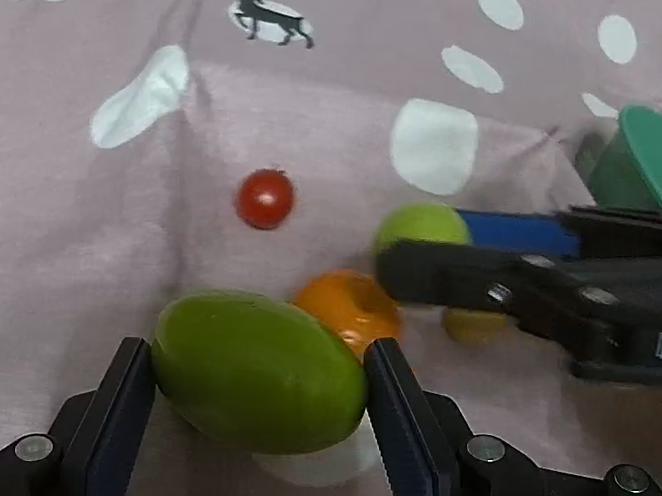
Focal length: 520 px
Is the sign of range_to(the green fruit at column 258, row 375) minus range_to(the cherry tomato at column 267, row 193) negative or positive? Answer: Negative
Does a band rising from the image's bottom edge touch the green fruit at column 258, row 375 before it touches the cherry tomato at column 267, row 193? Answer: Yes
